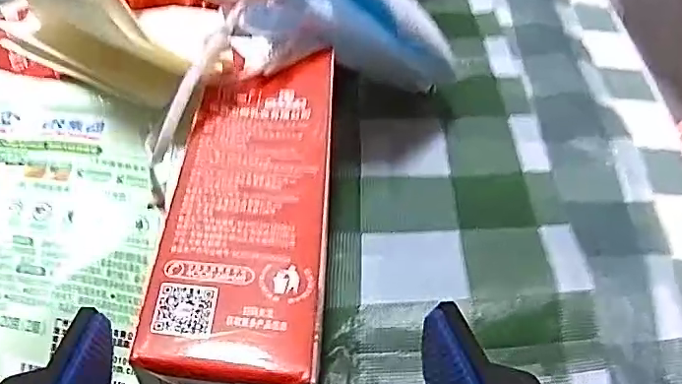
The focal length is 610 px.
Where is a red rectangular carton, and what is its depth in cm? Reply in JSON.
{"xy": [256, 232], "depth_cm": 14.1}
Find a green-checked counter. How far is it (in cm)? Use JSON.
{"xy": [472, 203], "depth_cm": 20.2}
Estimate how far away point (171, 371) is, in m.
0.117
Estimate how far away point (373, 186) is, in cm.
21.4
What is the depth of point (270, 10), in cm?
18.9
